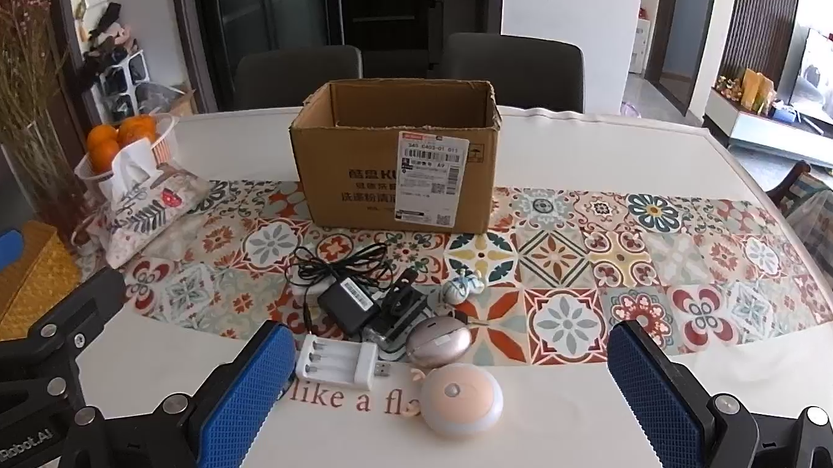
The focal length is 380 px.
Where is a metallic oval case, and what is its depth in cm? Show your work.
Position in the image: (439, 342)
Edge pixels: (405, 353), (470, 330)
Apparent size = √((470 - 405)² + (353 - 330)²) = 69 px
Physical size ≈ 6.6 cm
Depth = focal length × physical size / apparent size = 380 × 6.6 / 69 = 36.3 cm
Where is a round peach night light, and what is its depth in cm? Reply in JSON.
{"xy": [461, 400], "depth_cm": 29.0}
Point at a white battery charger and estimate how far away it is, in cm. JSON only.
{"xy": [338, 362], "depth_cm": 34.2}
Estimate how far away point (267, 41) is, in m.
1.609
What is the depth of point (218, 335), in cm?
35.9
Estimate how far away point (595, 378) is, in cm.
33.5
